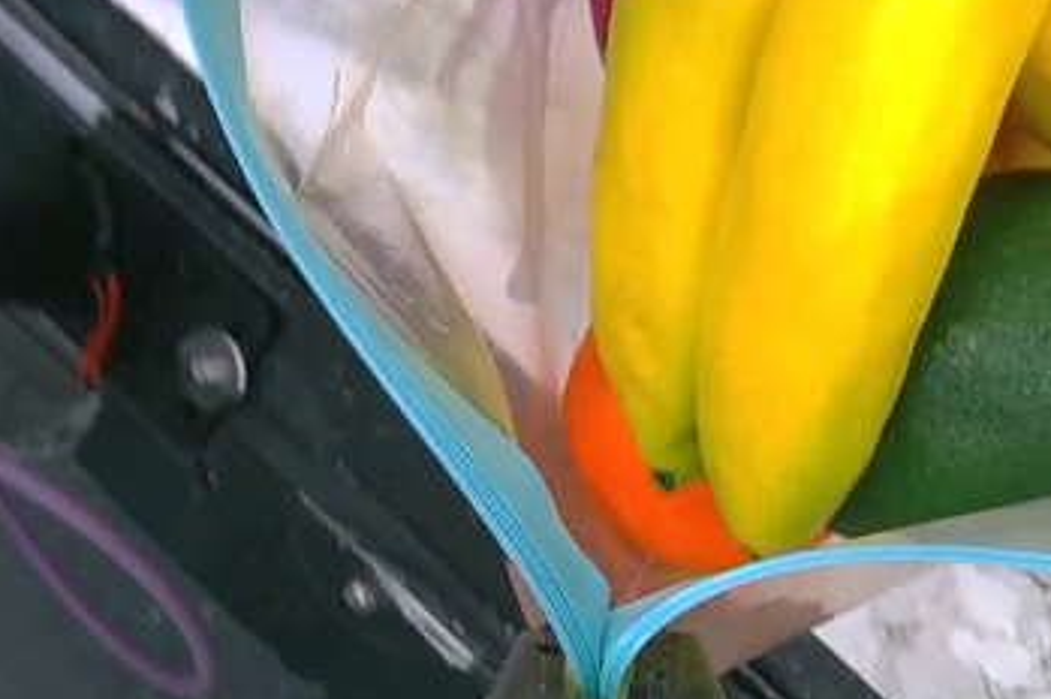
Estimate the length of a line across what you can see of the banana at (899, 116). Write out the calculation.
Real size ~ 3.5 cm
Edge pixels: (762, 47), (982, 159)
Apparent size = sqrt((982 - 762)**2 + (159 - 47)**2) = 247 px
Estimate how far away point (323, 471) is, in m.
0.44
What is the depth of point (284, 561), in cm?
45.1
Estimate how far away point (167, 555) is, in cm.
46.9
